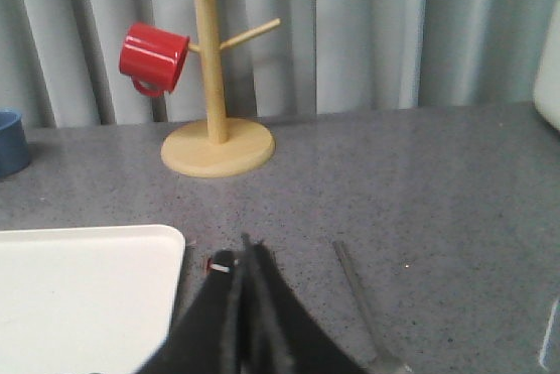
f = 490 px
<question>Is it a move to the right to line the TCP up with the steel spoon at (x=368, y=320)? Write 1 for yes and 0 for no.</question>
<answer>1</answer>
<question>How far in front of the end effector tip, along its axis, is the steel spoon at (x=368, y=320)? Tell me briefly.</question>
<answer>Around 22 centimetres to go.</answer>
<question>Measure how far the steel spoon at (x=368, y=320) sits above or below the gripper's centerline in the wrist view. Tell me briefly.</question>
<answer>Roughly 19 centimetres down.</answer>
